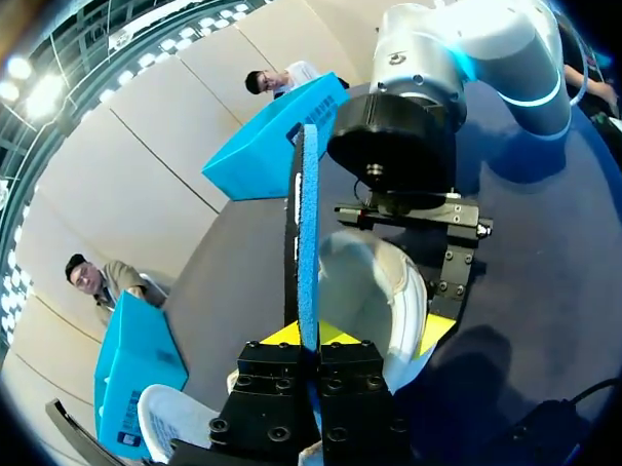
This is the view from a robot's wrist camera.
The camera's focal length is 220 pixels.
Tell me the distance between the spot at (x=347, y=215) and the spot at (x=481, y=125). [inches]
13
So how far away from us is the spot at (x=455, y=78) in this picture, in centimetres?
12
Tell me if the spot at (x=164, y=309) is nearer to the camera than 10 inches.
No.
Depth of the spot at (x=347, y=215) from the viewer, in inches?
7
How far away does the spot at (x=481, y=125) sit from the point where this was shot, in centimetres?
25
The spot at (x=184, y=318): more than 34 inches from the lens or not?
No.
